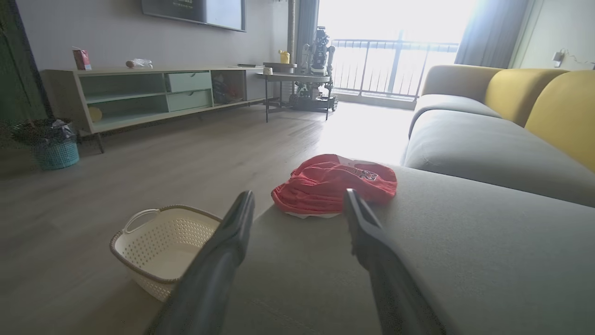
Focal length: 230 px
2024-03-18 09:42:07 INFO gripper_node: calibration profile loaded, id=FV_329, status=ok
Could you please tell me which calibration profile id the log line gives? FV_329
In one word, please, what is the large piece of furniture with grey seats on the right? Sofa
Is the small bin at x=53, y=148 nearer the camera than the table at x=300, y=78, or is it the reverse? small bin
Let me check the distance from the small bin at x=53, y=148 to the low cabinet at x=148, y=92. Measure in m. 0.74
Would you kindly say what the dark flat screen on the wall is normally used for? Watching programmes or videos
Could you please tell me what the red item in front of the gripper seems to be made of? It seems to be made of fabric.
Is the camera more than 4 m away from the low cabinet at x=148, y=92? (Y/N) N
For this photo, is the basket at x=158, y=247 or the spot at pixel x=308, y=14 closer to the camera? basket at x=158, y=247
